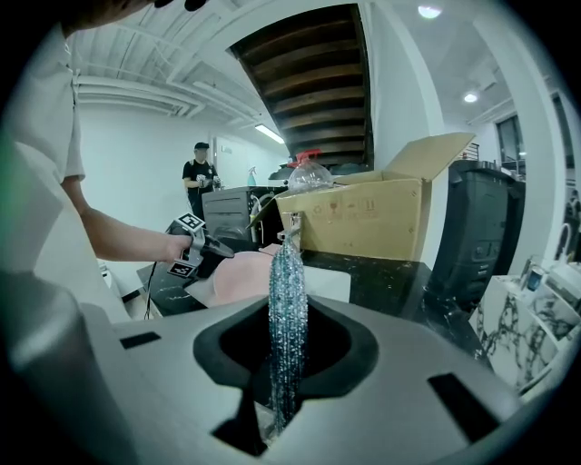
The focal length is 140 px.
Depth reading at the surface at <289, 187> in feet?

roughly 2.3 feet

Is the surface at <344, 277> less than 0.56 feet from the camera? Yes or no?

no

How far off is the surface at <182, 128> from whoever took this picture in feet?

roughly 5.1 feet

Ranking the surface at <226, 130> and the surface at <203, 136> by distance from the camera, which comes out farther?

the surface at <226, 130>

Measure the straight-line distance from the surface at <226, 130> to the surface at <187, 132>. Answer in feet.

roughly 2.9 feet

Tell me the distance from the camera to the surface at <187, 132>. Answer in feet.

roughly 5.5 feet

